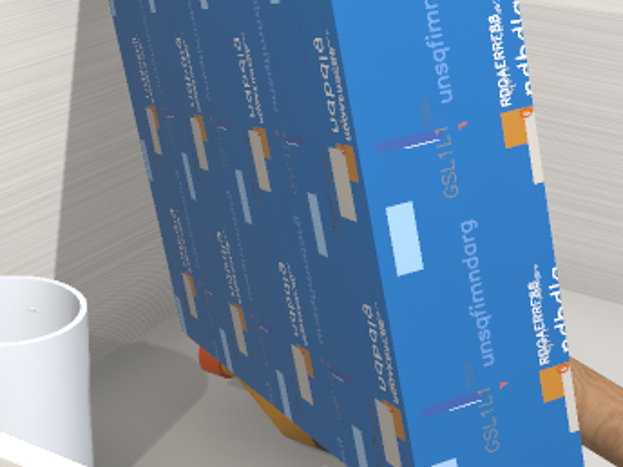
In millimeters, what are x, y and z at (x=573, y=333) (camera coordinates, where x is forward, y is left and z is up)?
(798, -162, -62)

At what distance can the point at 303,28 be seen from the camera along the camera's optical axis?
0.39m

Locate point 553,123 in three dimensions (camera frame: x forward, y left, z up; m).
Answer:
(0.824, -0.153, 0.069)

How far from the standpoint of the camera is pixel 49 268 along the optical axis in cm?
68.9

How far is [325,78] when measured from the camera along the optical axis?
1.260 ft

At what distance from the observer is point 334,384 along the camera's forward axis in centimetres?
45.1

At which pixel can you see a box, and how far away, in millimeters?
[355,160], 376 millimeters

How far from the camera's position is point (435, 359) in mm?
390

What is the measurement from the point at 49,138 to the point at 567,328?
34.0 centimetres

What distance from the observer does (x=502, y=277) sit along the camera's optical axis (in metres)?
0.39

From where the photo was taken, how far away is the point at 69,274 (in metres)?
0.70

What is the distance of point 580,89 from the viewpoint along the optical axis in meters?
0.81
